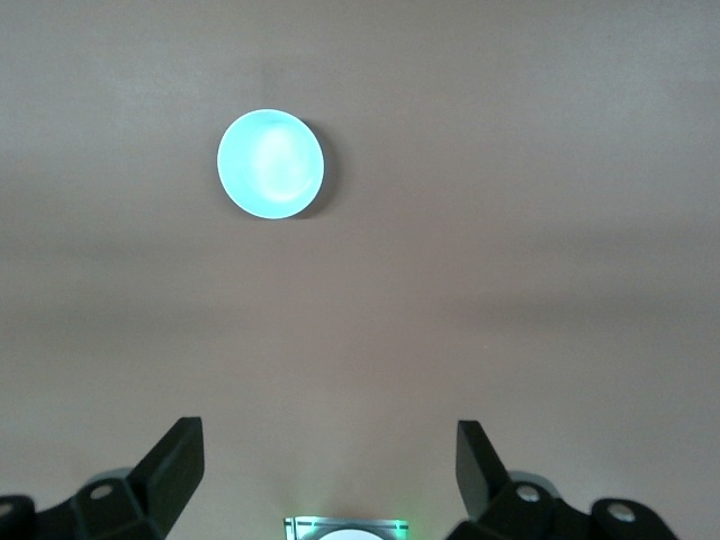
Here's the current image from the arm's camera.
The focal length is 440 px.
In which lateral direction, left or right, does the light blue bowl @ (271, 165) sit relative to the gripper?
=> The lateral correction needed for the light blue bowl is to the left.
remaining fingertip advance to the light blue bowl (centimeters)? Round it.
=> Moving straight along its axis, the tool tip reaches the level of the light blue bowl after 38 cm.
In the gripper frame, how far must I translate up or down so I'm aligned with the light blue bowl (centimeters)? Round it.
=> On the wrist cam picture, the light blue bowl is away from where the fingers aim, vertically, by 14 cm up.
